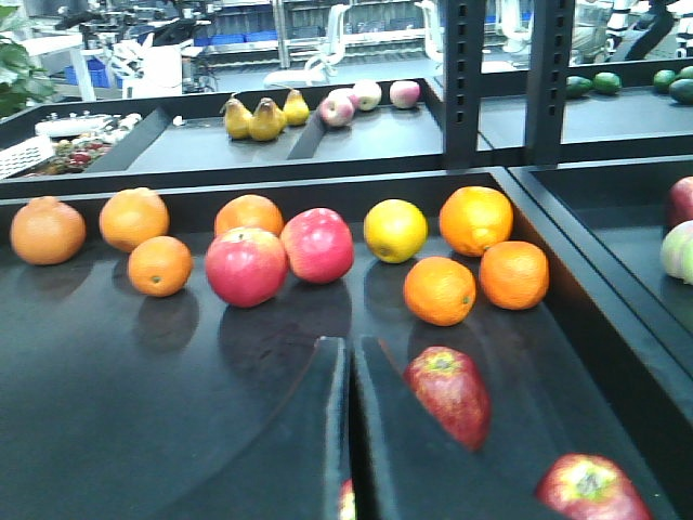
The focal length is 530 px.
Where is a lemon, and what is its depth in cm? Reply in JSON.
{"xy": [395, 226], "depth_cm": 68.2}
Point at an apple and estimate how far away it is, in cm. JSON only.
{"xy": [583, 486], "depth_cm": 30.4}
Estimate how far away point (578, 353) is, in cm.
52.2
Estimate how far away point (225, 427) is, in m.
0.475
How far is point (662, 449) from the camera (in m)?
0.384
